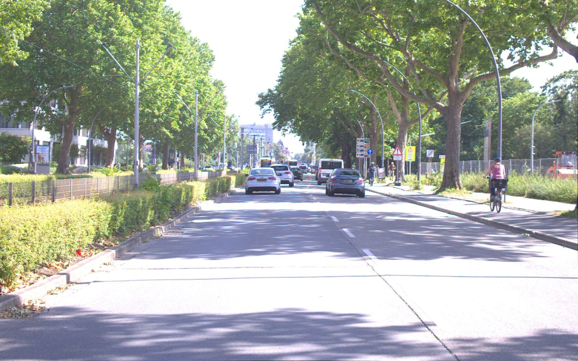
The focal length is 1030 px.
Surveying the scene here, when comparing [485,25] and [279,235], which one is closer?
[279,235]

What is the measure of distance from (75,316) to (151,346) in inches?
80.6

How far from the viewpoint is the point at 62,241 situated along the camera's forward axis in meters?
13.7

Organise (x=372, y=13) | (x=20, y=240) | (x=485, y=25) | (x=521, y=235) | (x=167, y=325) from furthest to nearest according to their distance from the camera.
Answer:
(x=372, y=13)
(x=485, y=25)
(x=521, y=235)
(x=20, y=240)
(x=167, y=325)

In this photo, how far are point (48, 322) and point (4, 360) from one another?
2.05 metres

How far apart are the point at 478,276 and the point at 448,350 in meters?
6.40

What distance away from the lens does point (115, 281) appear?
13998mm

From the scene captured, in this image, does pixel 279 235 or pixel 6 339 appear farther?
pixel 279 235

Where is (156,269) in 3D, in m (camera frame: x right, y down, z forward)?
(-1.97, 1.38, 15.51)

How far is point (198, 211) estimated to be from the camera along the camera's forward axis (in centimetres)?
3174

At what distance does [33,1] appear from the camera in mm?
55409

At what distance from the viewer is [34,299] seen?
11295mm

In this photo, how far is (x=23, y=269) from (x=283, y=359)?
423 centimetres

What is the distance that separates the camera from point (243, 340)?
29.9 ft

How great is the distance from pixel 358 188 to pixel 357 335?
41019 millimetres

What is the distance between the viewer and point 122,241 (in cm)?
1900

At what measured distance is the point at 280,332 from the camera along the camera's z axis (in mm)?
9550

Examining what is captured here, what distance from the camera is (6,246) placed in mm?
10874

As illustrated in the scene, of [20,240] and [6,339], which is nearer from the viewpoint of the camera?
[6,339]

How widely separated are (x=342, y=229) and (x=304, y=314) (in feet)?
46.2

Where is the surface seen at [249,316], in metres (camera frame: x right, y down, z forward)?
(-0.39, 1.41, 10.49)

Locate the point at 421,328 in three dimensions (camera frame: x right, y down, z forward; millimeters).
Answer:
(1271, 1428, 9784)

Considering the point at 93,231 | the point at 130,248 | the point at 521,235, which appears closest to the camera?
the point at 93,231
